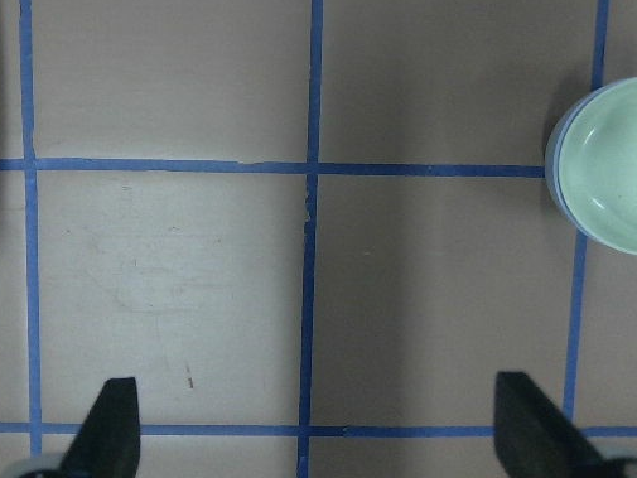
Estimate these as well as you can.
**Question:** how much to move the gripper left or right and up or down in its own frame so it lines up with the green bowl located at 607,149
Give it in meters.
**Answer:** right by 0.27, up by 0.04

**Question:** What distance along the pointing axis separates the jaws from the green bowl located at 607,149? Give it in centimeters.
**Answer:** 34

